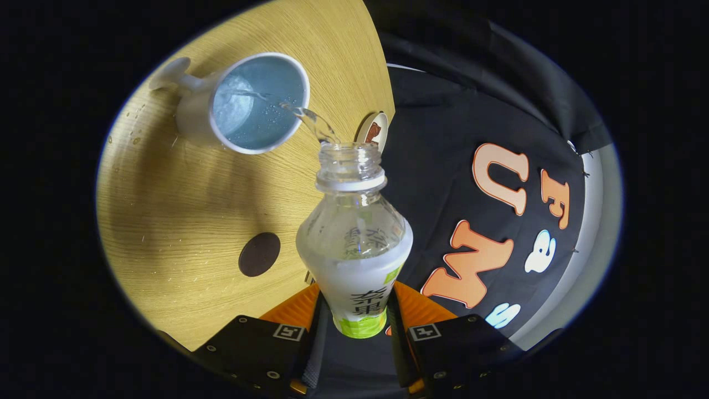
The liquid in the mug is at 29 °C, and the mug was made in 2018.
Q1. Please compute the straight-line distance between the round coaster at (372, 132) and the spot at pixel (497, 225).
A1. ~23in

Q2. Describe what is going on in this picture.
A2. A gripper holds a plastic bottle as clear liquid pours between it and a mug over a wood-grain surface, with colorful letters on dark material to the right.

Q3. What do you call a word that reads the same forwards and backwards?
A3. A palindrome

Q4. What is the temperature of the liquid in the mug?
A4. The liquid in the mug is at 29 °C.

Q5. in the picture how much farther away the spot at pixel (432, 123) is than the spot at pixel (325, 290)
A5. ~22in

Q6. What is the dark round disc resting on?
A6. The wood-grain surface

